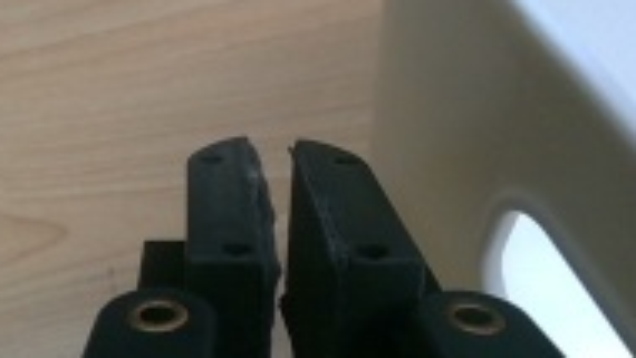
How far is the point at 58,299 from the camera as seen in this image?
154 millimetres

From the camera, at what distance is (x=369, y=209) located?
8.9 centimetres

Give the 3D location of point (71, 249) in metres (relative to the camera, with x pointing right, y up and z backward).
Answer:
(-0.057, -0.016, -0.162)

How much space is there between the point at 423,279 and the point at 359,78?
0.418ft

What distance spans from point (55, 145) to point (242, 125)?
4.9 cm

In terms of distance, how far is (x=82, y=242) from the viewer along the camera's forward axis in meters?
0.163

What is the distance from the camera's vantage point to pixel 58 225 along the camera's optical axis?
0.165m

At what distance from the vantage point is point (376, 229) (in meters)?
0.085

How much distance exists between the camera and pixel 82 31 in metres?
0.208

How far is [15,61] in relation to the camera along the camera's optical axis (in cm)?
19.9

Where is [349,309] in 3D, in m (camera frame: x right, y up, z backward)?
(0.003, -0.014, -0.077)

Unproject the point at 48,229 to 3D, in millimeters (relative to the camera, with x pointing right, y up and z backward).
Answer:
(-64, -12, -165)

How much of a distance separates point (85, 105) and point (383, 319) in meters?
0.136

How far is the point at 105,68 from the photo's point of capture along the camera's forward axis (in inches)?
7.83

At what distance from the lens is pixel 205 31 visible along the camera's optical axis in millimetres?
210
